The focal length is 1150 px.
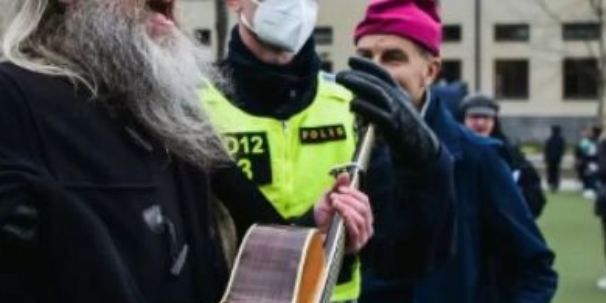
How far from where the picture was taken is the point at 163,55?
250 centimetres

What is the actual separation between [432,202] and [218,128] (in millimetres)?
653

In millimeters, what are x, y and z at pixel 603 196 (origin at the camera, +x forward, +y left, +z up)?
(13204, -3305, -485)

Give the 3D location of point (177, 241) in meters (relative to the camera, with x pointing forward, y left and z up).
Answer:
(2.34, 0.25, -0.18)

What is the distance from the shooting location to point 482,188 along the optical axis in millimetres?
4207

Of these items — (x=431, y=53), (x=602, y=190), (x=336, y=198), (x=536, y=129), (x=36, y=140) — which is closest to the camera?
(x=36, y=140)

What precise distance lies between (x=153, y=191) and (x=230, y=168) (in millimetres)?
317

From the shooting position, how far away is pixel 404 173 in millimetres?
3083

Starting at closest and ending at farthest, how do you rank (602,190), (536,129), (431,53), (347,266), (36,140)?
(36,140), (347,266), (431,53), (602,190), (536,129)

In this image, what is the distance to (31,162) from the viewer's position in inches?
85.5

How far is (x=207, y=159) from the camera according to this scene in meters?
2.49

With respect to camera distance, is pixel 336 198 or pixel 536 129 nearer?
pixel 336 198

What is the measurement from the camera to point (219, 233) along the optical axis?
2.58 m

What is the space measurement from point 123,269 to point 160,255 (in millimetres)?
129

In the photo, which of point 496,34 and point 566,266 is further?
point 496,34

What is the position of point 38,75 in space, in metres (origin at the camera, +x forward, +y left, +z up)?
(2.31, 0.54, 0.15)

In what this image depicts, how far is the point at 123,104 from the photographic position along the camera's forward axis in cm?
240

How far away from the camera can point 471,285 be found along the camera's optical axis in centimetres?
411

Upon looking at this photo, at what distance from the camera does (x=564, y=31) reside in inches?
1822

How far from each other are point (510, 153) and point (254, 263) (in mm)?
7430

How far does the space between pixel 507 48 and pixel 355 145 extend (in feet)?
145

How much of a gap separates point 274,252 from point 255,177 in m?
0.93

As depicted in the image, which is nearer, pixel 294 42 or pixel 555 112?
pixel 294 42
